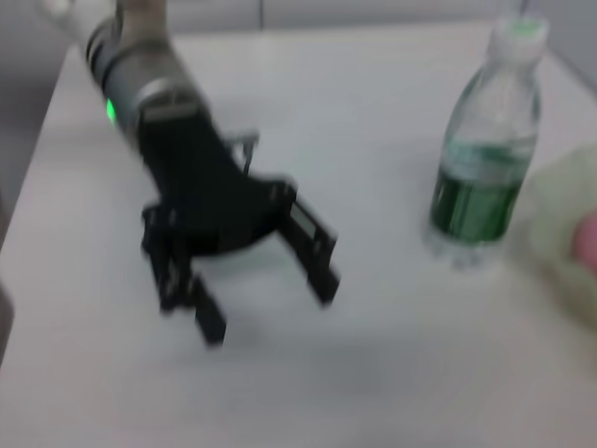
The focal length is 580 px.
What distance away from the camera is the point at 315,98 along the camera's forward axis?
2.116 feet

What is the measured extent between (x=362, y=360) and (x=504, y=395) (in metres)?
0.091

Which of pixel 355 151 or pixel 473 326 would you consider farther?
pixel 355 151

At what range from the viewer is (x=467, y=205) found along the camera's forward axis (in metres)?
0.407

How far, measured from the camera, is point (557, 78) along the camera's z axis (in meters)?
0.679

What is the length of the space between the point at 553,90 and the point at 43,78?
0.651 meters

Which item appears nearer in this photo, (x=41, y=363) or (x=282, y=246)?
(x=41, y=363)

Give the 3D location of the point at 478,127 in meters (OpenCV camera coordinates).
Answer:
(0.117, -0.063, 0.379)

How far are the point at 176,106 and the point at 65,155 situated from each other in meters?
0.239

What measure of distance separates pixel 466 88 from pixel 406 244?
0.138 metres

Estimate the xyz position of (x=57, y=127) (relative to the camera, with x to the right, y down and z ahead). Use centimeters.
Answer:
(-24.4, -9.8, 59.7)

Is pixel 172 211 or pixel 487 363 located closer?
pixel 172 211

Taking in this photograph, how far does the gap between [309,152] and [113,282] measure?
0.227m

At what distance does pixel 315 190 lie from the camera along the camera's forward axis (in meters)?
0.523

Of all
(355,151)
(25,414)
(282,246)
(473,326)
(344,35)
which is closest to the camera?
(25,414)

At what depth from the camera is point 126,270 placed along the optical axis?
1.475ft

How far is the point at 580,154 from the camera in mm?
468

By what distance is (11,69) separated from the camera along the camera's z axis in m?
0.797

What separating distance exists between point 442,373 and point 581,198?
19.5 centimetres

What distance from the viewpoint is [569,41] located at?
27.37 inches

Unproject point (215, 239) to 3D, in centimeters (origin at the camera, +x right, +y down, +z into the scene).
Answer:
(-4.6, 0.9, 32.0)

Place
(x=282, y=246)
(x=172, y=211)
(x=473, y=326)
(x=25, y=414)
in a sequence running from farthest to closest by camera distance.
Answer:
(x=282, y=246)
(x=473, y=326)
(x=25, y=414)
(x=172, y=211)

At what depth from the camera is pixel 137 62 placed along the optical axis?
0.382 metres
